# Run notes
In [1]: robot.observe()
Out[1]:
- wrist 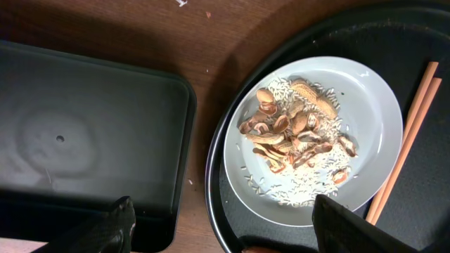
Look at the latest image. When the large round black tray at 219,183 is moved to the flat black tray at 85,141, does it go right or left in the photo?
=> Left.
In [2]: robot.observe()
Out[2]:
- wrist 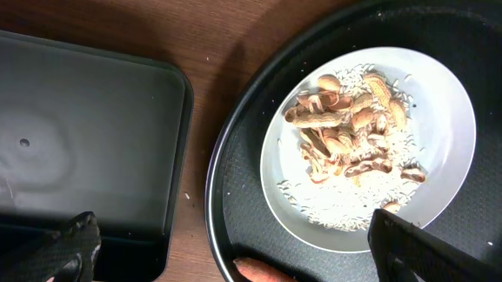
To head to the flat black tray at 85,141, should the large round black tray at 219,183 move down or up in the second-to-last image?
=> Up.
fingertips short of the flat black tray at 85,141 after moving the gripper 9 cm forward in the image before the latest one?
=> Yes.
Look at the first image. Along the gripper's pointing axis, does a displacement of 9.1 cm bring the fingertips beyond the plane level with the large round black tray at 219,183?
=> No.
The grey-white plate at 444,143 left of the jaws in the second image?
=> No.
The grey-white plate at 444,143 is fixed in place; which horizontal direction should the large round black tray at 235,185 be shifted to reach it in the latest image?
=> Right.
